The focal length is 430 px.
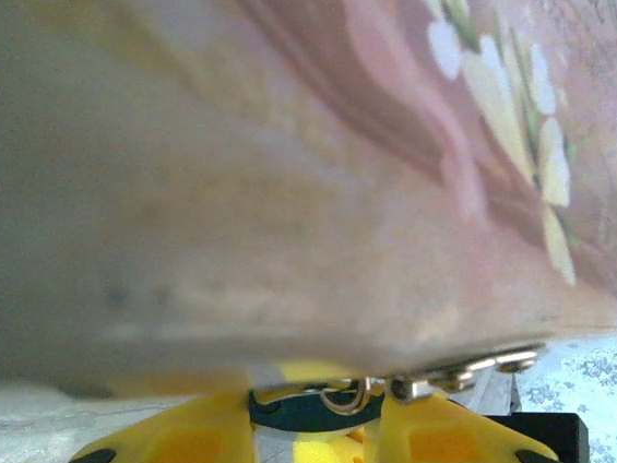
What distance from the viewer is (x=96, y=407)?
144 millimetres

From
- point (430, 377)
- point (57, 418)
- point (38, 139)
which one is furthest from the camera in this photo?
point (57, 418)

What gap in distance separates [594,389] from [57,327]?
0.714 metres

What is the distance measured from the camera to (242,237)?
0.039 meters

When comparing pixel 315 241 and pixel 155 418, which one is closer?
pixel 315 241

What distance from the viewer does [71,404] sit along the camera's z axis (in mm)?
137

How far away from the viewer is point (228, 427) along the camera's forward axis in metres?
0.069

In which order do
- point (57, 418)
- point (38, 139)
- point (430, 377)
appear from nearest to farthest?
point (38, 139), point (430, 377), point (57, 418)

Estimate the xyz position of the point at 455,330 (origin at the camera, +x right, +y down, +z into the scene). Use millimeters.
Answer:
(18, 12, 53)

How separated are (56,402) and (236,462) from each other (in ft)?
0.343

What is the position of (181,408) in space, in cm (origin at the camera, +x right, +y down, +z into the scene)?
(-2.2, 3.2, 7.5)

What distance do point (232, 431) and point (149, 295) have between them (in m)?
0.042

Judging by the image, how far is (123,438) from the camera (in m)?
0.065

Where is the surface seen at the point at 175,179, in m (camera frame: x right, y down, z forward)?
(-0.011, -0.004, 0.036)

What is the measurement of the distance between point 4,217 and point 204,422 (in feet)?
0.171

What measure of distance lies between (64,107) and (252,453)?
5.6cm

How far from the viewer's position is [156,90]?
0.120 feet

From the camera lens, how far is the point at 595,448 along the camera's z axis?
578 millimetres

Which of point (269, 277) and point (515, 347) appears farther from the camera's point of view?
point (515, 347)

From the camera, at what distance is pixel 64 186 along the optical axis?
0.107 feet

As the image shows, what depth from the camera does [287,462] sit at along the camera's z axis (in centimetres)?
22.4

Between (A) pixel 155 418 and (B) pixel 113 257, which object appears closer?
(B) pixel 113 257

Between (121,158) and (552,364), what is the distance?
2.327ft
